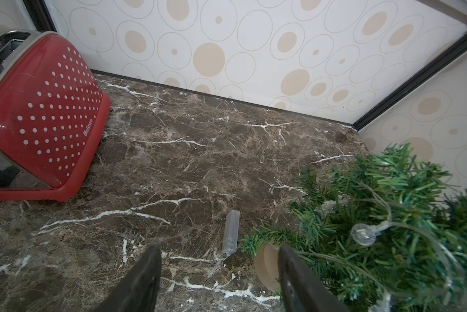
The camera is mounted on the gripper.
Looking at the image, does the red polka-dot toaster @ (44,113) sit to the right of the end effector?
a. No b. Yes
a. No
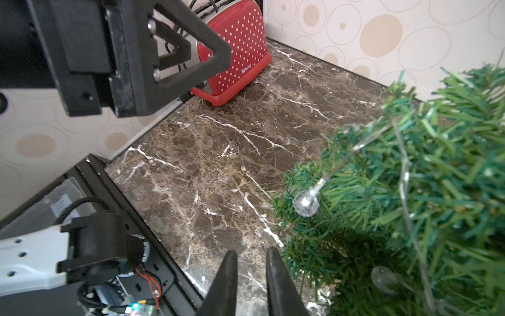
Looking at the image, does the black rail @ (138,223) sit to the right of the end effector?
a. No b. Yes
a. No
